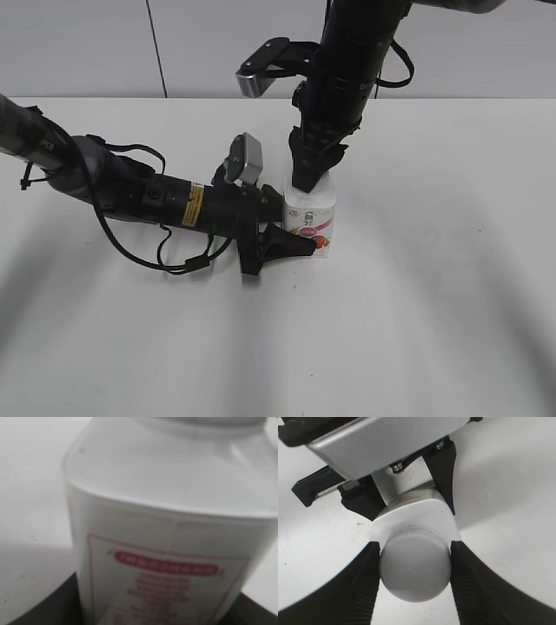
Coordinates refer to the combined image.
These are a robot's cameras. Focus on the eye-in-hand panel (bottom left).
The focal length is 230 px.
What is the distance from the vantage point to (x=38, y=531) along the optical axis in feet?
0.523

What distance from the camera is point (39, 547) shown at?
0.150 m

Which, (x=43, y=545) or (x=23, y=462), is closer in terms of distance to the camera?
(x=43, y=545)

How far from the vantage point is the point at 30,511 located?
0.568 feet

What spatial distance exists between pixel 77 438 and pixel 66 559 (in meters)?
0.181

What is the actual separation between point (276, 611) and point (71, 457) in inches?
8.34

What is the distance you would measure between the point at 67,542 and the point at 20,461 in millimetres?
119

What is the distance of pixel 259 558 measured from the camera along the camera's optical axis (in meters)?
0.157

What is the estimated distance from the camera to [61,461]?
9.09 inches

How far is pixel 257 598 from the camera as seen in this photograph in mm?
139

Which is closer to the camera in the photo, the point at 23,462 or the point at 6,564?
the point at 6,564

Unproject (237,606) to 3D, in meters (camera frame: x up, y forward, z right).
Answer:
(-0.026, 0.070, 0.030)

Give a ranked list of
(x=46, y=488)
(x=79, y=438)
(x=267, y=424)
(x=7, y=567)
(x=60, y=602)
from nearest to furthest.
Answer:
(x=60, y=602), (x=7, y=567), (x=46, y=488), (x=79, y=438), (x=267, y=424)

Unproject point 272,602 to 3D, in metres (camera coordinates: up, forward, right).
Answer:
(-0.049, 0.138, 0.079)

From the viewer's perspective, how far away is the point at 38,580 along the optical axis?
0.133 meters

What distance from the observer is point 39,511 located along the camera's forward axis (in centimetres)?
17.4

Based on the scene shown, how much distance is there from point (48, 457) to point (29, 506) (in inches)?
3.13

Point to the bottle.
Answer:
(167,525)
